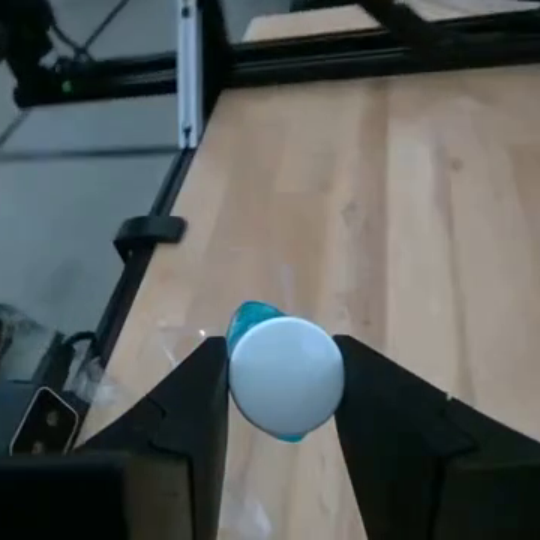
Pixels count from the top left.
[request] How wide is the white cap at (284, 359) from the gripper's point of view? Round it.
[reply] 2 cm, roughly.
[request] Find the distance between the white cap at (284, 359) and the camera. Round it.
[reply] Estimated at 9 cm.
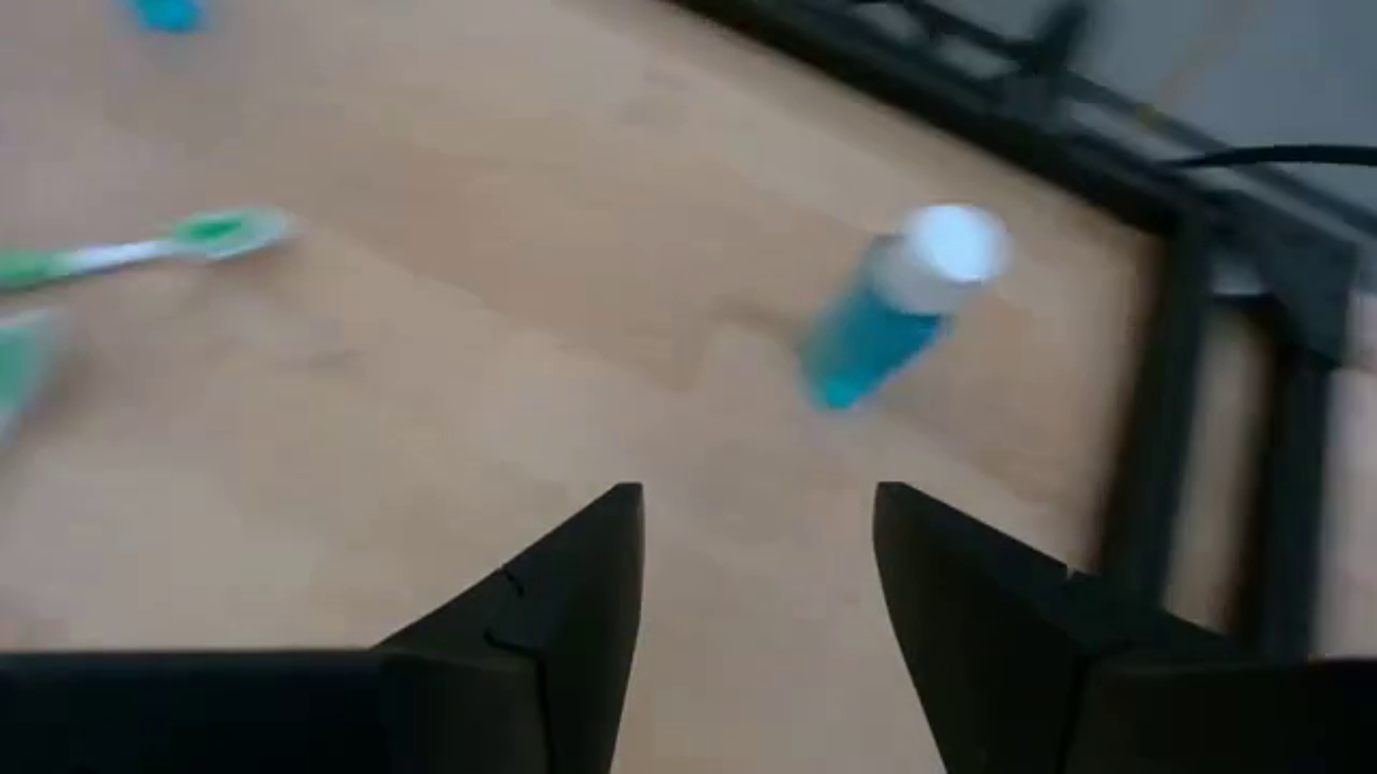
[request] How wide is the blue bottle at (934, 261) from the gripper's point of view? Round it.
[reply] 3 cm, roughly.
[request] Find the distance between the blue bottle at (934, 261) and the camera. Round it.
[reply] Estimated at 17 cm.
